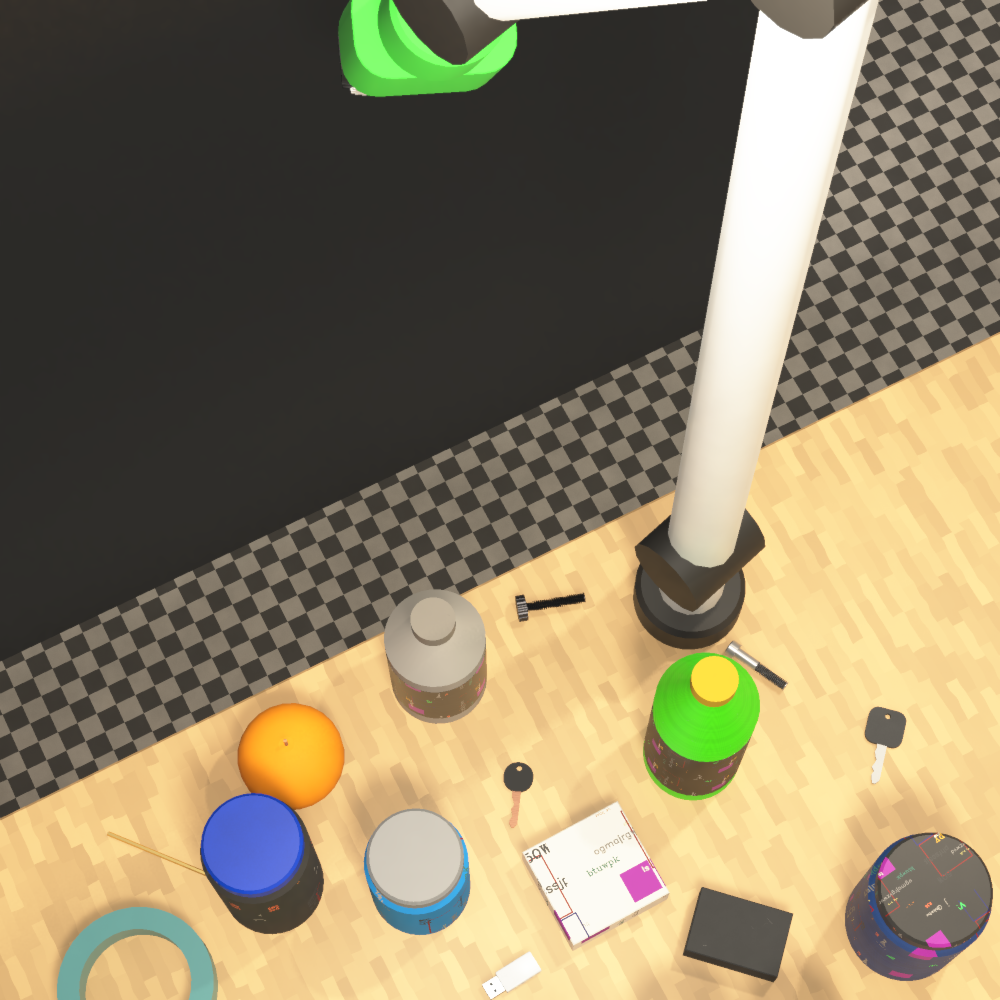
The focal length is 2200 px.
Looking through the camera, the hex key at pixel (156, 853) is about 155 centimeters away.
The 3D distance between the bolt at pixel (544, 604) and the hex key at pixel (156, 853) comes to 33 centimeters.
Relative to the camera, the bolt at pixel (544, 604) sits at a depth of 160 centimeters.
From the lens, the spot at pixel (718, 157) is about 204 centimeters away.
